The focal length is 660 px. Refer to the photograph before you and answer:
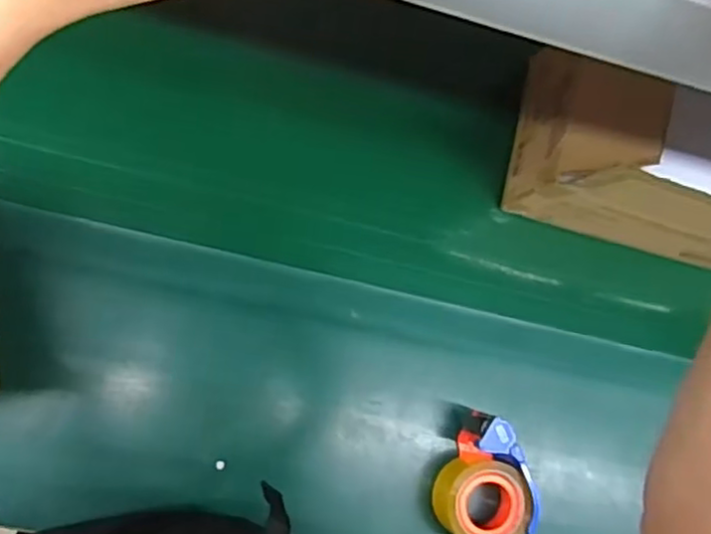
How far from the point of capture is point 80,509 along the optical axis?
70.9cm

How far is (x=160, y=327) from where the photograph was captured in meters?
0.754

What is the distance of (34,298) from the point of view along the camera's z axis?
694 millimetres

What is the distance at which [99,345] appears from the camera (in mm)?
733

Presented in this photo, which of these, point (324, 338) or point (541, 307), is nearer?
point (324, 338)

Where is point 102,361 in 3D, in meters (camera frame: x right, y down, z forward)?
(-0.295, 0.110, 0.734)

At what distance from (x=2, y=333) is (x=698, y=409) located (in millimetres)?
656

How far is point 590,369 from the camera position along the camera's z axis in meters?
0.788

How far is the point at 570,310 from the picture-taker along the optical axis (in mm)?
890

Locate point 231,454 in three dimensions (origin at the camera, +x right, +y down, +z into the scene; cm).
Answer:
(-14.7, 22.4, 75.4)

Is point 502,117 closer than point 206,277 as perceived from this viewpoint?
No

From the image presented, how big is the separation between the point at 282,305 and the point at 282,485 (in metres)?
0.212

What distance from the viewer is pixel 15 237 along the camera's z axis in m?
0.673

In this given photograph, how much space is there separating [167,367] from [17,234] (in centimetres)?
22.3

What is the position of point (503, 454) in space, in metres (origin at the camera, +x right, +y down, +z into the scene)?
(0.164, 0.211, 0.742)

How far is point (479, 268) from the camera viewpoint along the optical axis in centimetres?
96.5

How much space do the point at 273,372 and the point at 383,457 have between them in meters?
0.163

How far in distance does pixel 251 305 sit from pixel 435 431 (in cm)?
26.5

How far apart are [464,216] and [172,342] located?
447 mm

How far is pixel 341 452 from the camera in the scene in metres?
0.762
